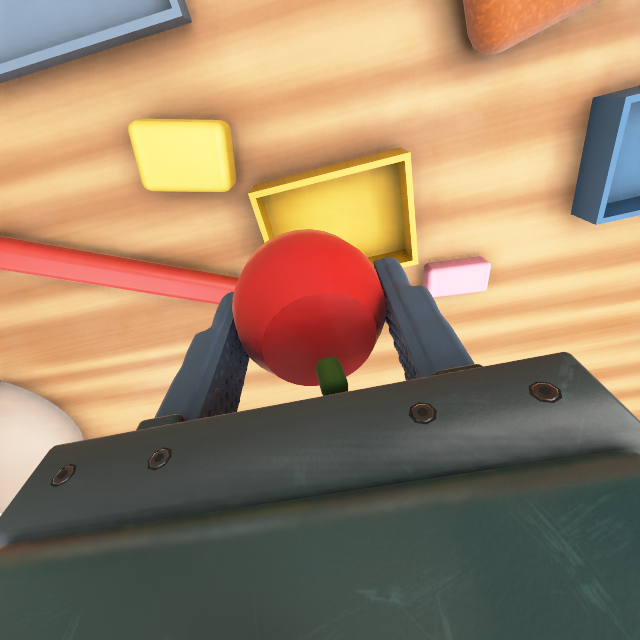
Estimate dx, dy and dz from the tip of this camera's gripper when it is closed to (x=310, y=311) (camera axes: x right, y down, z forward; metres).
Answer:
(0.001, 0.009, -0.048)

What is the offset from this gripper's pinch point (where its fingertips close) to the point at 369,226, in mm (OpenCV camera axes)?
(43, -63, 110)

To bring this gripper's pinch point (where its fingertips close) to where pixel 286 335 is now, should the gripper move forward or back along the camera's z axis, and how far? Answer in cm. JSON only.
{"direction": "back", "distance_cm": 4.5}

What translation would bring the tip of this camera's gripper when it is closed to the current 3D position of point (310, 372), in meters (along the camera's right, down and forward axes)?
(0.000, 0.031, -0.034)

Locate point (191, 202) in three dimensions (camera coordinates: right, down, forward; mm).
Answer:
(-99, -90, 253)

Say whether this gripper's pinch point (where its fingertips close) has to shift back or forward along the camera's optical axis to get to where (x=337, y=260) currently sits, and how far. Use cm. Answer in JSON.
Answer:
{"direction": "back", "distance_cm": 4.4}

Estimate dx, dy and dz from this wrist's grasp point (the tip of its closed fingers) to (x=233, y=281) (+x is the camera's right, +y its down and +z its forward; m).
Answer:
(-0.069, -0.020, 0.123)

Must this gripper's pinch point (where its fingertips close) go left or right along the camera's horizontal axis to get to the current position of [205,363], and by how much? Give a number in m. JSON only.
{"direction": "left", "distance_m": 0.034}

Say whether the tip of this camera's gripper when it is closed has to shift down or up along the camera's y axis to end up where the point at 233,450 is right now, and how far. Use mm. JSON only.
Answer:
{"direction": "down", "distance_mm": 36}

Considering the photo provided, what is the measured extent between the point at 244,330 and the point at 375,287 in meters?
0.048

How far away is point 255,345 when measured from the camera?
0.112m

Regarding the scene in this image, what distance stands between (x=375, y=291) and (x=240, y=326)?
4.9cm

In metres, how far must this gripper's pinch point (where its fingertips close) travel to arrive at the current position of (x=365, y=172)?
0.135

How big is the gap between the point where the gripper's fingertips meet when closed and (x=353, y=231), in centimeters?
13.1

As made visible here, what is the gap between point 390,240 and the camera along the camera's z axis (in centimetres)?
27.0

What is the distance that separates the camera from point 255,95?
0.216m

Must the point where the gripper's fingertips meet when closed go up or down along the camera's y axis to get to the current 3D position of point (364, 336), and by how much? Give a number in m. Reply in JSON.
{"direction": "down", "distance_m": 0.018}

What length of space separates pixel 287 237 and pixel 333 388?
5.7cm

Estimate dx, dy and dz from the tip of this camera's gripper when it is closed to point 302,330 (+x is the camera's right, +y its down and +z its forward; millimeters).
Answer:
(-2, 15, -45)

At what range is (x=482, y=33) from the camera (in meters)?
0.182
